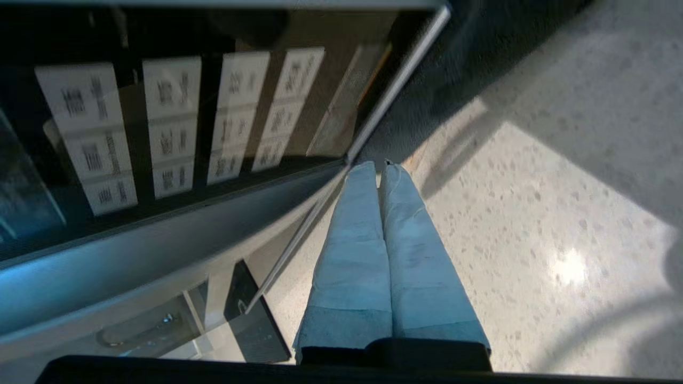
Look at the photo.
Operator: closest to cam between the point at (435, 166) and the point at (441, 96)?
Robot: the point at (441, 96)
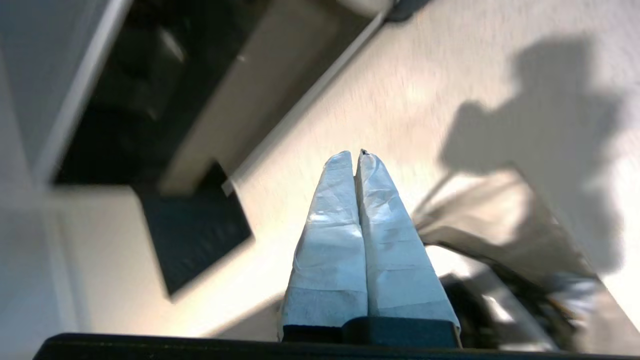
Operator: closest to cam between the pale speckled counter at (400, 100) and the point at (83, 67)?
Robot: the point at (83, 67)
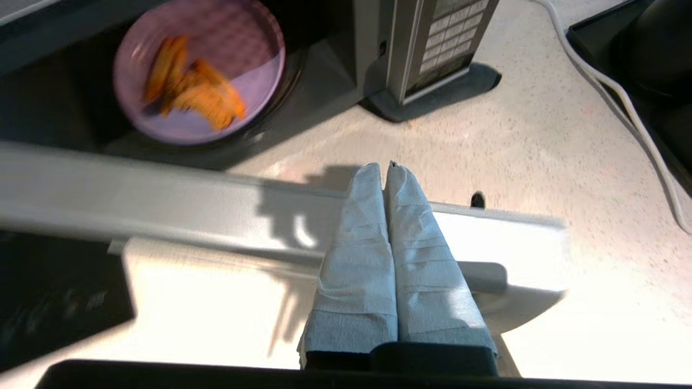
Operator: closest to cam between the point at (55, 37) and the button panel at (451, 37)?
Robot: the point at (55, 37)
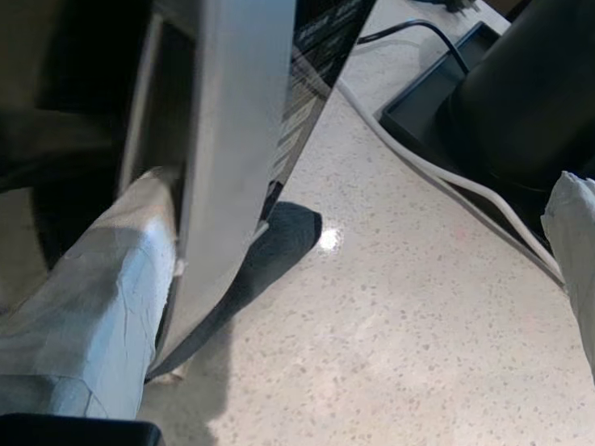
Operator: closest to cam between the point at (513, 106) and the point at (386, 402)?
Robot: the point at (386, 402)
